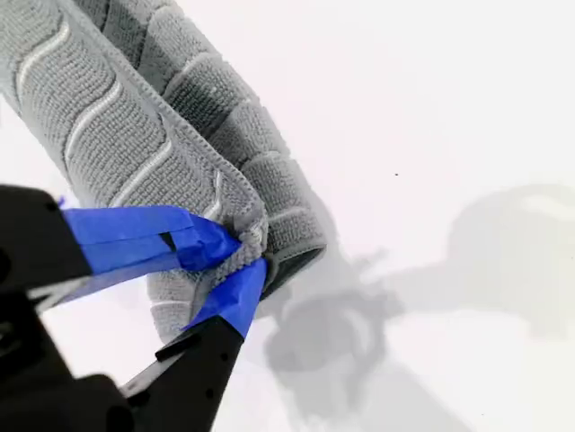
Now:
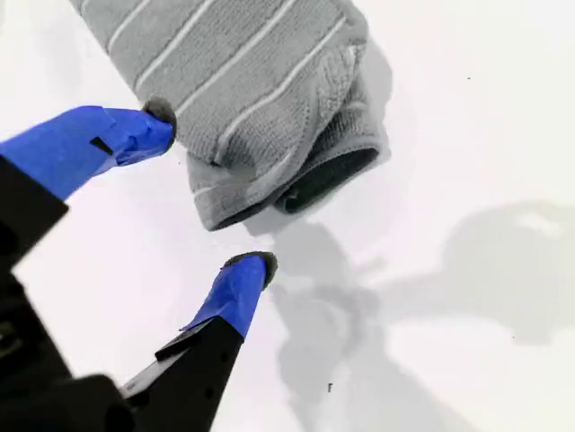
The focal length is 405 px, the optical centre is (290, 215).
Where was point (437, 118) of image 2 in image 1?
[374, 190]
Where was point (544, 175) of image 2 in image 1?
[481, 239]
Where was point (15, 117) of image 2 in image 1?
out of view
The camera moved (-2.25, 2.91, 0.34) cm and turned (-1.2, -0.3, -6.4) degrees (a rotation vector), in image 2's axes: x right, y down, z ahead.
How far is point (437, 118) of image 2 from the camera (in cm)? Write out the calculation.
Same point in image 1: (374, 190)
Lens distortion: small
Corrected for the turn = (374, 190) rotated by (1.2, 0.3, 6.4) degrees = (379, 191)
Disparity in y = 191 - 118 = 73 px
Pixels from centre = 191 - 215 = -24 px
Depth = (focal length * move down - pixels from centre * move ahead) / disparity = (405 * 2.91 - (-24) * 0.34) / 73 = (1178.55 - (-8.16)) / 73 = 1186.71 / 73 = 16.3 cm
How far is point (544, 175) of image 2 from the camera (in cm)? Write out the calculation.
Same point in image 1: (481, 239)
Lens distortion: small
Corrected for the turn = (481, 239) rotated by (1.2, 0.3, 6.4) degrees = (480, 252)
Disparity in y = 252 - 175 = 77 px
Pixels from centre = 252 - 215 = 37 px
Depth = (focal length * move down - pixels from centre * move ahead) / disparity = (405 * 2.91 - 37 * 0.34) / 77 = (1178.55 - 12.58) / 77 = 1165.97 / 77 = 15.1 cm
